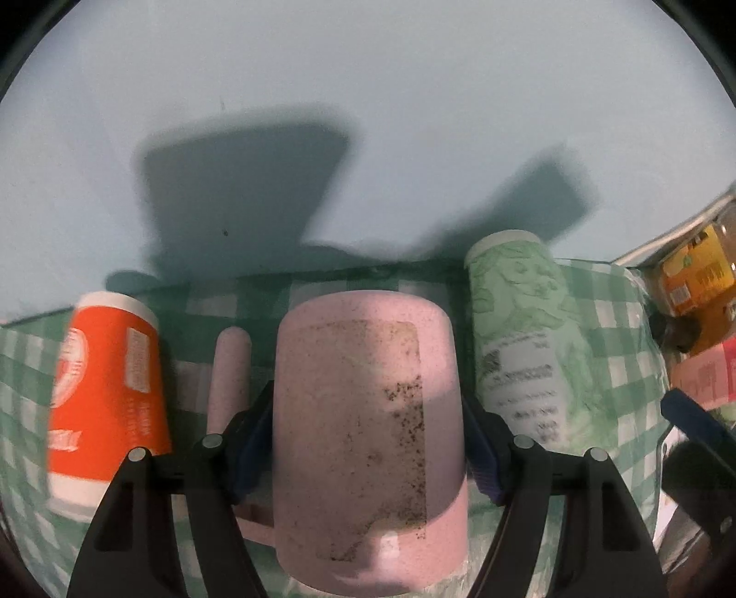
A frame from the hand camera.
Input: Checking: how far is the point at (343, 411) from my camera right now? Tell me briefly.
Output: In camera coordinates, the point at (343, 411) has a depth of 7.1 centimetres.
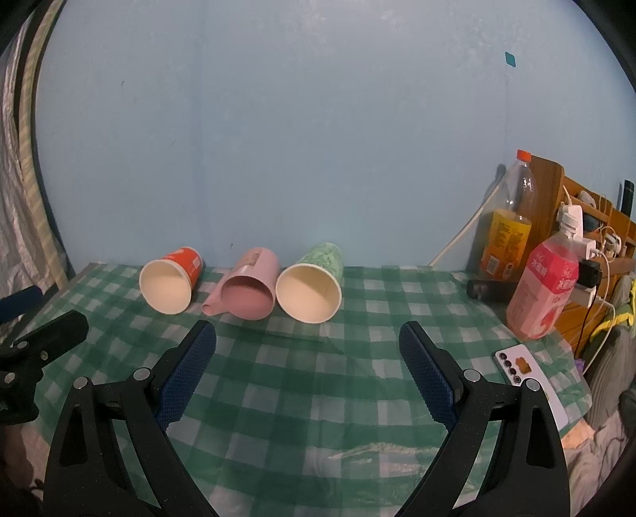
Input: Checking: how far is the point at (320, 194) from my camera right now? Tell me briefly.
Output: In camera coordinates, the point at (320, 194) has a depth of 39.2 centimetres.
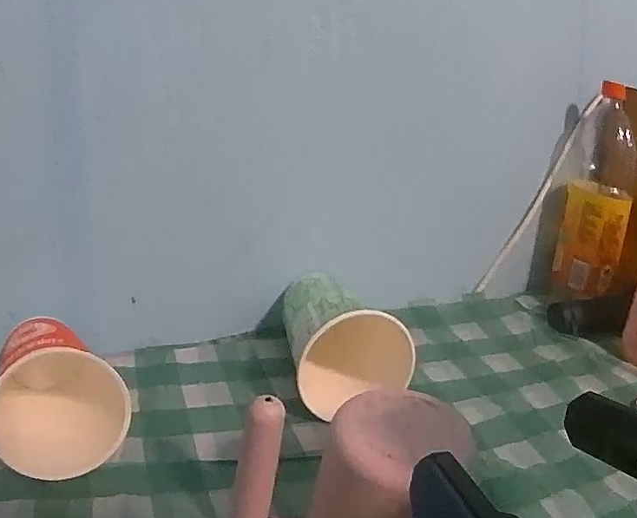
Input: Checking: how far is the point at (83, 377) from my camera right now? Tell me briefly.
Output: In camera coordinates, the point at (83, 377) has a depth of 31.5 centimetres.
